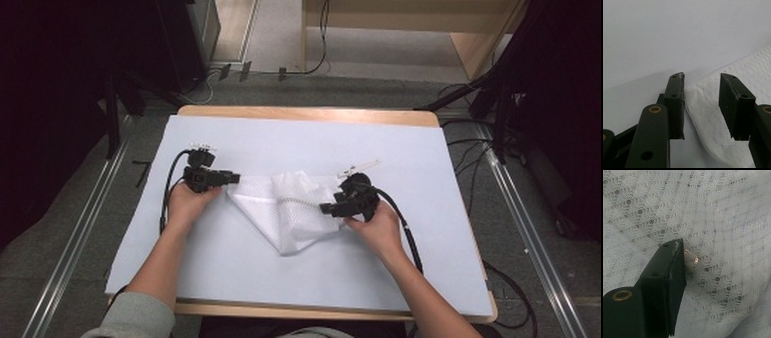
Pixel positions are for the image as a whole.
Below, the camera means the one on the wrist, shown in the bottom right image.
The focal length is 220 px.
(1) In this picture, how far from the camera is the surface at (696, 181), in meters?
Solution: 0.153 meters.
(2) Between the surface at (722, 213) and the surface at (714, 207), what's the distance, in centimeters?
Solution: 0.7 centimeters.
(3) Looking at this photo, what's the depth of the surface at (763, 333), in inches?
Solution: 4.3 inches.
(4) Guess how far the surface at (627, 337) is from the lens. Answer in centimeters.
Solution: 5.5 centimeters.
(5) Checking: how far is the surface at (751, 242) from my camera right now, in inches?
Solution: 5.0 inches.
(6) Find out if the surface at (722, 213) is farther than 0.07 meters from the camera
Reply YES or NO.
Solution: YES.
